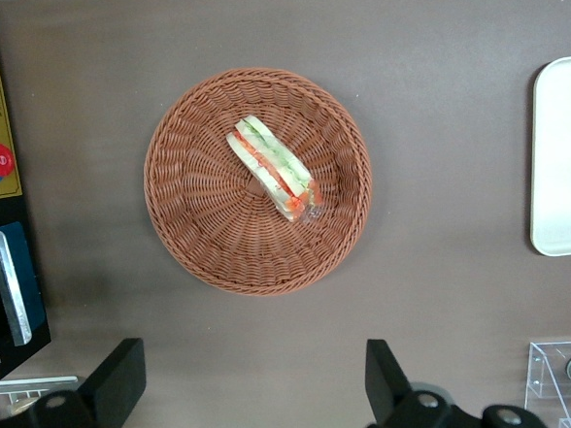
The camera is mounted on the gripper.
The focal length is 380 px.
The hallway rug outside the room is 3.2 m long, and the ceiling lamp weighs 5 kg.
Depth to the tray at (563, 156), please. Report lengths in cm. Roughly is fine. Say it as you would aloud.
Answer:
fifty-one centimetres
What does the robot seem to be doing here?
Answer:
Handling a sandwich in a basket
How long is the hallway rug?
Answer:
3.2 m
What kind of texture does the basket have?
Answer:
A woven wicker texture
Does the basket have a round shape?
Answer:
Yes, the basket is round.
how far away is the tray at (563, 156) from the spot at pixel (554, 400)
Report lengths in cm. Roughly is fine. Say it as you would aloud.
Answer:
thirty-nine centimetres
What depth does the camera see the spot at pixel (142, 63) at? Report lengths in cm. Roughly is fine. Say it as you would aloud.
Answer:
fifty-one centimetres
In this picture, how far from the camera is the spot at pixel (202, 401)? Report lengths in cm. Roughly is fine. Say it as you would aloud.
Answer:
sixty-two centimetres
